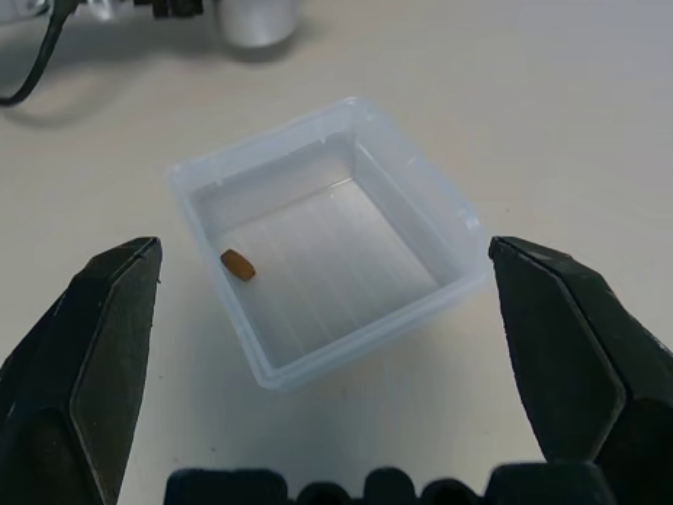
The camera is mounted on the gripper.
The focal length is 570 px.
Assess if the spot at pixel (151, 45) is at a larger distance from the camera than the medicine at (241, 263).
yes

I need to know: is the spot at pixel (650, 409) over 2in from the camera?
yes

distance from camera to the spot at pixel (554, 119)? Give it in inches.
I'd estimate 14.0in.

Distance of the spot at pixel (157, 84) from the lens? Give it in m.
Looks like 0.397m.

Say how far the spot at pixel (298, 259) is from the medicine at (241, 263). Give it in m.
It's about 0.030m.

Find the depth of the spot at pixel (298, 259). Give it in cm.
Roughly 30.3cm.

